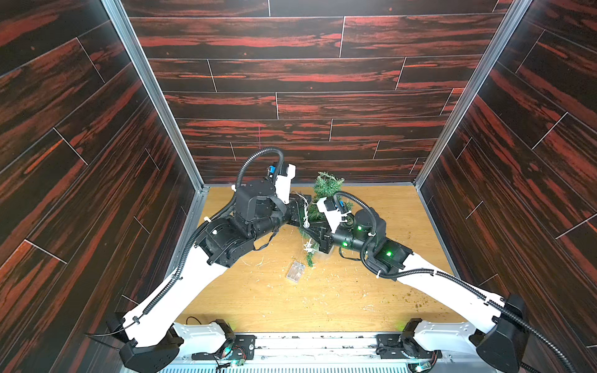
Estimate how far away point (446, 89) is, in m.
0.870
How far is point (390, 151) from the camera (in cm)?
108.5
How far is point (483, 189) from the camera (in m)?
0.812
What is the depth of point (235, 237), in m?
0.414
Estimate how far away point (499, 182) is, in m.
0.749
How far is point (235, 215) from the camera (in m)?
0.441
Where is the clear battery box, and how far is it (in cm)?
(296, 271), 91.2 cm
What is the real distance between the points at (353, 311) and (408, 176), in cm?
77.5
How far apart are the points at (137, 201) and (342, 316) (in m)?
0.827
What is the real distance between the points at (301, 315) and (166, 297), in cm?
55.1
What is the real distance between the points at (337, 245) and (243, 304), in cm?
46.4
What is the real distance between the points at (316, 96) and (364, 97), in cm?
18.8
